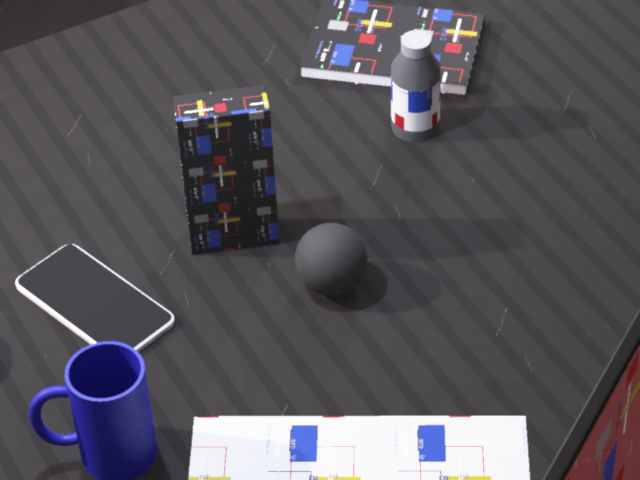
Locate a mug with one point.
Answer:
[105,423]

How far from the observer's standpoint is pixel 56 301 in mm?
1724

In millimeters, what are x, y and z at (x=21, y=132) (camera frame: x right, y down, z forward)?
(-317, -114, 1916)

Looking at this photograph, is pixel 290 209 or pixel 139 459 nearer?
pixel 139 459

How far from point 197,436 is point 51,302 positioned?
21.9cm

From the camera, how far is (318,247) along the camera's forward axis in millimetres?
1684

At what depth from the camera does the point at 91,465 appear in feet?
5.15

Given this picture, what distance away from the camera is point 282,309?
1717 millimetres

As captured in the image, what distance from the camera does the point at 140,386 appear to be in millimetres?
1517

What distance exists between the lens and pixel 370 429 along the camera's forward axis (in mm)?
1608

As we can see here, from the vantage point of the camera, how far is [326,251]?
1.68 meters

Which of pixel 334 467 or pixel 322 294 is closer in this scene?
pixel 334 467

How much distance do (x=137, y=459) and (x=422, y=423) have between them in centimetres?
25.6

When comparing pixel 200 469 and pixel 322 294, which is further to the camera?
pixel 322 294

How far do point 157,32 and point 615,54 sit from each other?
0.51 m

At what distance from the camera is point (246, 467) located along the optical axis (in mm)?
1582

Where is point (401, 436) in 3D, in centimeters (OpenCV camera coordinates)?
(7.2, 17.5, 160.1)

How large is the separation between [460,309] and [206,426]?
272mm

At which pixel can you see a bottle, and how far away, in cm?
(415, 89), 183.2 cm
